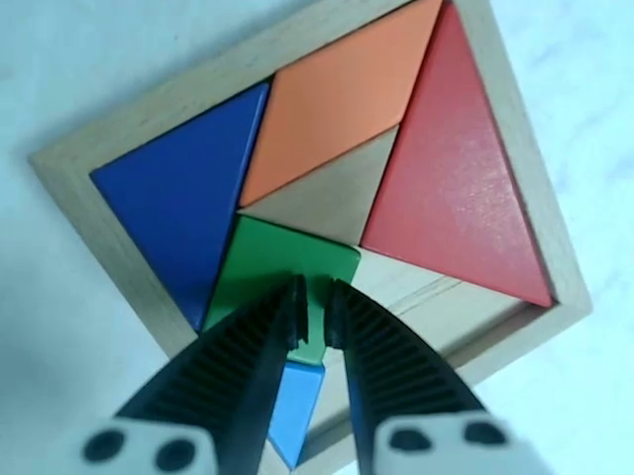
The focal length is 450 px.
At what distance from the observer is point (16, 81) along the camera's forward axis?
108 mm

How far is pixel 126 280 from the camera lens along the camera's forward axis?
11.4cm

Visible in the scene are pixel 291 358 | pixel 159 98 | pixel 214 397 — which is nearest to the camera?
pixel 214 397

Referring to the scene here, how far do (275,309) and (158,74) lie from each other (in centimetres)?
6.7

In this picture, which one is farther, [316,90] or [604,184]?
[604,184]

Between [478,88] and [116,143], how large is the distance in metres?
0.096

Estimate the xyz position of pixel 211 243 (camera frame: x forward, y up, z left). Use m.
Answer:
(0.117, -0.002, 0.030)

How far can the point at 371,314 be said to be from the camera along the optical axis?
0.362 feet

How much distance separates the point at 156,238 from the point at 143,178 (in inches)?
0.61

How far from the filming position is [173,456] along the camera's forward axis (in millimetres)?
70

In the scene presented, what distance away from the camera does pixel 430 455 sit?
0.227 ft

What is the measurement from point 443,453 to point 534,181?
0.305ft

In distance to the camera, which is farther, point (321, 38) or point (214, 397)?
point (321, 38)

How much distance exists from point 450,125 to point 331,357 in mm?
77

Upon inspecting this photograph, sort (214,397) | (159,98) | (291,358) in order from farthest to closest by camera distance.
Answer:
(291,358), (159,98), (214,397)

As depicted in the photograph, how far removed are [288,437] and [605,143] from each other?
138 millimetres

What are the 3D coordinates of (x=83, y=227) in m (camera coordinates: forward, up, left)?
(0.109, 0.003, 0.059)

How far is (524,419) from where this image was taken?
16.3 cm

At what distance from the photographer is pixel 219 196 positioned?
0.375ft

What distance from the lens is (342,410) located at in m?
0.143

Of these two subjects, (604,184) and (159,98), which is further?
(604,184)

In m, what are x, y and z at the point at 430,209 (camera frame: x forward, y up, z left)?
(0.128, 0.008, -0.030)

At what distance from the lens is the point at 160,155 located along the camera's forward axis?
109 millimetres
